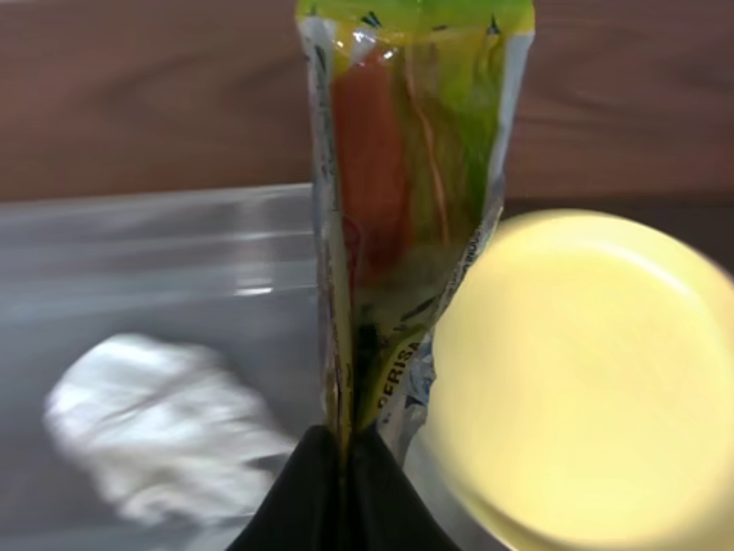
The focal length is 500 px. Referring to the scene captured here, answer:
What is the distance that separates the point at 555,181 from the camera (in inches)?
12.27

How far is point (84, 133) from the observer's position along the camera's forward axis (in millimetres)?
295

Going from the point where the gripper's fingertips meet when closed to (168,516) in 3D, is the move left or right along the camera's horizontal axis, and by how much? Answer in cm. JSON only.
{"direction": "left", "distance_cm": 8.4}

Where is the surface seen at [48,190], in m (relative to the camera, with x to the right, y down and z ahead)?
(-0.190, -0.050, 0.282)

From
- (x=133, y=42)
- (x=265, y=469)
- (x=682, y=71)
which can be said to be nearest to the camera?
(x=265, y=469)

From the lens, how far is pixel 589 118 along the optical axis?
330 millimetres

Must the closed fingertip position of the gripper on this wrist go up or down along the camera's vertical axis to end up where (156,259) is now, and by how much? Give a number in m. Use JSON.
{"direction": "up", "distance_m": 0.043}

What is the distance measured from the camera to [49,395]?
246 millimetres

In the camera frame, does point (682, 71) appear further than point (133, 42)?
Yes

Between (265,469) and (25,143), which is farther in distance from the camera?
(25,143)

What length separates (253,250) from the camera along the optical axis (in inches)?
10.98

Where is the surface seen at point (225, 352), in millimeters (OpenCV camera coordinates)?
(-76, 41, 260)

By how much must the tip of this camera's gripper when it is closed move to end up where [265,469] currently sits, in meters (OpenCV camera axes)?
(-0.041, 0.057, 0.134)

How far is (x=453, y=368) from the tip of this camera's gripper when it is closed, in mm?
177

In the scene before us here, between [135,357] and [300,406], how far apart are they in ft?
0.280

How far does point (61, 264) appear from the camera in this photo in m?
0.268

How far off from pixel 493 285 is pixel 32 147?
0.286 metres

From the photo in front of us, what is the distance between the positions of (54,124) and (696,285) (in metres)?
0.388

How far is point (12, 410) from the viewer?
0.794ft

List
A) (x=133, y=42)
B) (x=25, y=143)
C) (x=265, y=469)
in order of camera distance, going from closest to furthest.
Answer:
(x=265, y=469) → (x=25, y=143) → (x=133, y=42)

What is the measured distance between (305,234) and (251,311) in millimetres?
53

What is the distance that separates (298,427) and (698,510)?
0.200 m

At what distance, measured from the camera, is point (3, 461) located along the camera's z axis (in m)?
0.234

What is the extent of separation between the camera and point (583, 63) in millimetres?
344

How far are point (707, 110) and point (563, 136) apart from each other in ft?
0.333

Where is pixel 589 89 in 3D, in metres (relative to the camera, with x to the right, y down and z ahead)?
(0.147, -0.123, 0.338)
